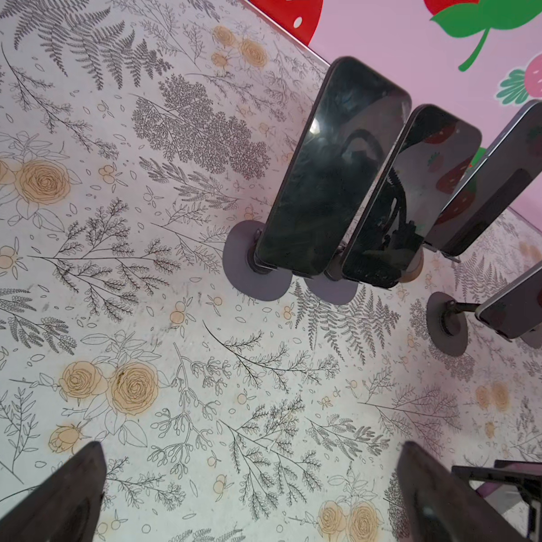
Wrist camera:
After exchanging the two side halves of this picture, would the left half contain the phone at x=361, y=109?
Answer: yes
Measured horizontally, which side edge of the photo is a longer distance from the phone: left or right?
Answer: left
